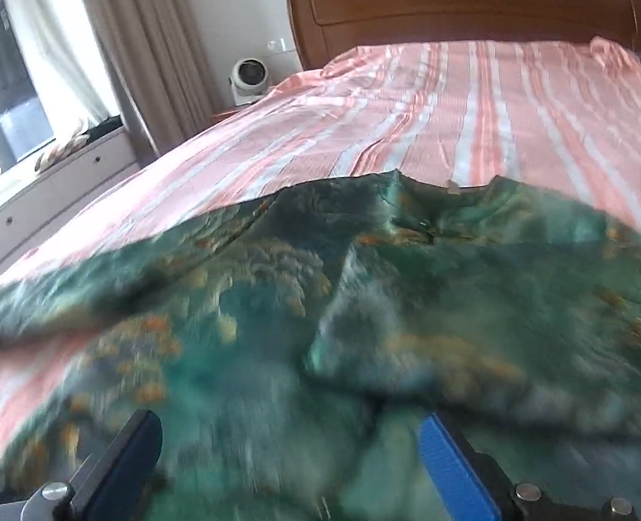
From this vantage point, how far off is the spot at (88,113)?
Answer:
About 194.8 centimeters
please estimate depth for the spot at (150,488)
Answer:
About 17.1 centimeters
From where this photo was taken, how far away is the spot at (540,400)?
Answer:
About 16.3 centimeters
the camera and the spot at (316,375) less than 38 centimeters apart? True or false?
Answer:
True
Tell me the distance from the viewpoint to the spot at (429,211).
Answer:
About 37.9 centimeters
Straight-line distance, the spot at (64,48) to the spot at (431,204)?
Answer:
About 264.9 centimeters
